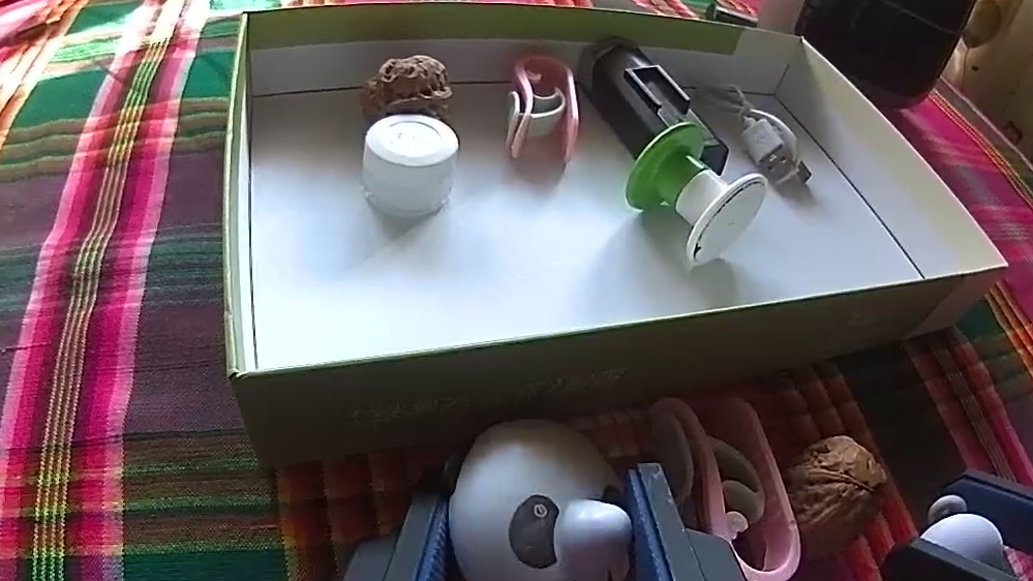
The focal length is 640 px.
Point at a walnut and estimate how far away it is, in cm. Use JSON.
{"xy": [834, 484], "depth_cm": 12.4}
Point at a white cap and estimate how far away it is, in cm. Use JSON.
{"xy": [409, 161], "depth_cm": 16.8}
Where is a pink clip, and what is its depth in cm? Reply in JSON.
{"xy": [541, 83], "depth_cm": 21.7}
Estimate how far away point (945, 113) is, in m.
0.366
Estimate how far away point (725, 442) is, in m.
0.144
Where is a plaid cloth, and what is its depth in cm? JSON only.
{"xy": [48, 484], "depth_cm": 11.0}
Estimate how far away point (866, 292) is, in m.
0.152
